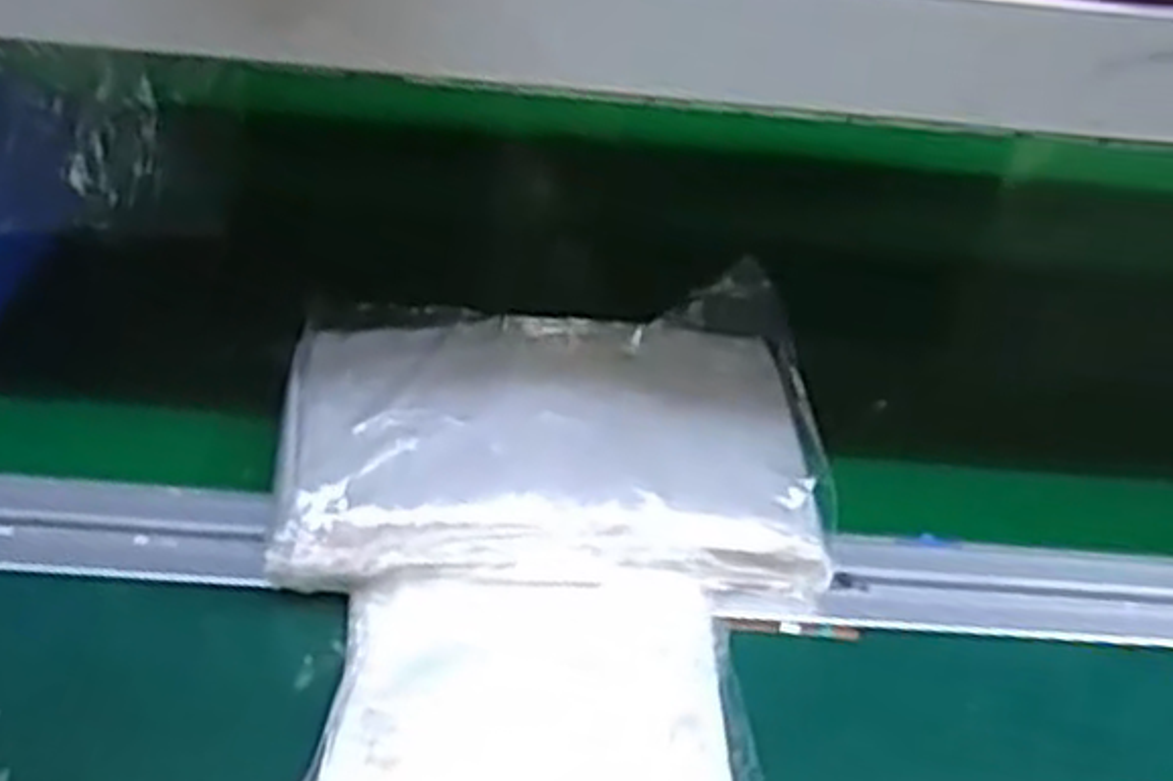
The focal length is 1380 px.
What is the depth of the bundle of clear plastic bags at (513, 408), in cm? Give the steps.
Edges: (279, 423), (816, 430)
True size ~ 19.4 cm
Size in pixels = sqrt((816 - 279)**2 + (430 - 423)**2) = 537 px
Distance from the camera = focal length * true size / size in pixels = 1380 * 19.4 / 537 = 49.9 cm
